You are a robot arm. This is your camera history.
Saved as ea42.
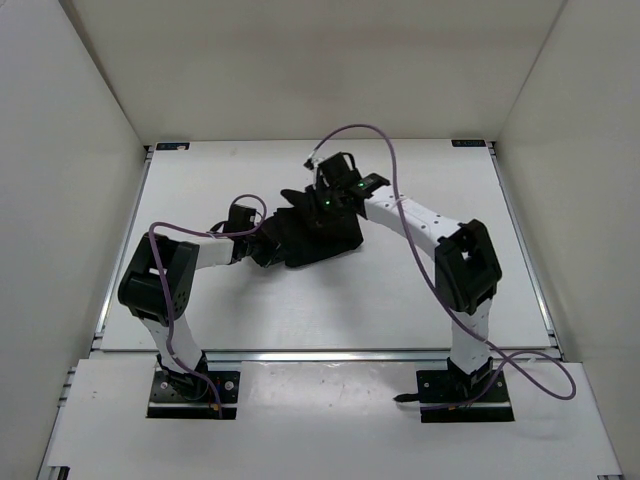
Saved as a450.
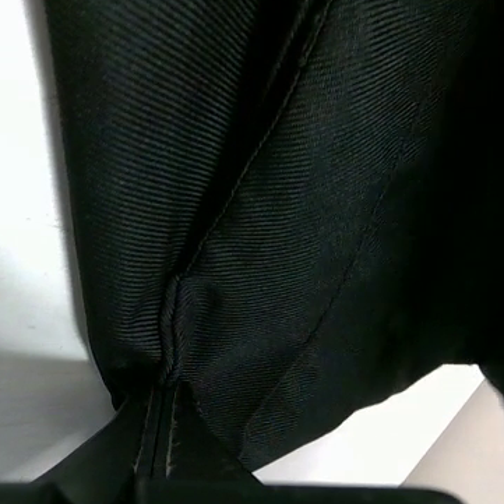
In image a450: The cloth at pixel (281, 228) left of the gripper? nope
